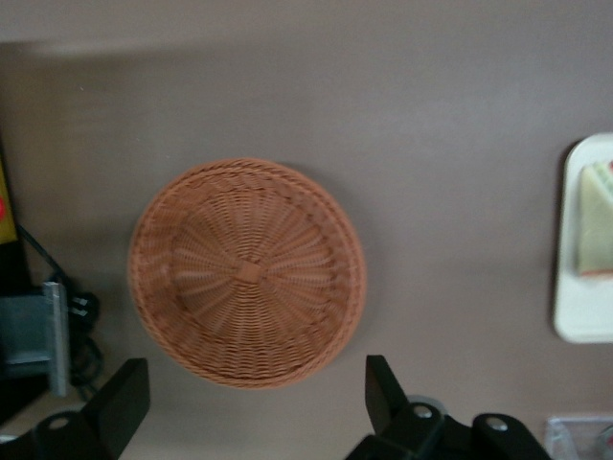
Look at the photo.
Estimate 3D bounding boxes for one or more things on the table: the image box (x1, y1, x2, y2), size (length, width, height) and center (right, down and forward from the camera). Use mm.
- brown wicker basket: [129, 159, 366, 388]; [281, 280, 59]; [-72, 57, 475] mm

